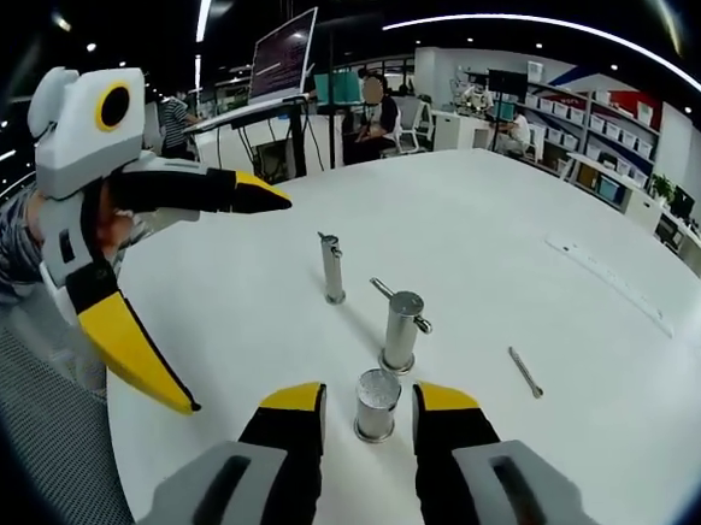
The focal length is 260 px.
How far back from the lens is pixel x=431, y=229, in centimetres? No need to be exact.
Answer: 33 centimeters
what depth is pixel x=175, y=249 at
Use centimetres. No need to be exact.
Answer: 31 centimeters
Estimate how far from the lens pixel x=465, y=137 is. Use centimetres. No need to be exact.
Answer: 281 centimeters
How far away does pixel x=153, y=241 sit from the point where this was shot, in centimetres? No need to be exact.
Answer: 34 centimeters
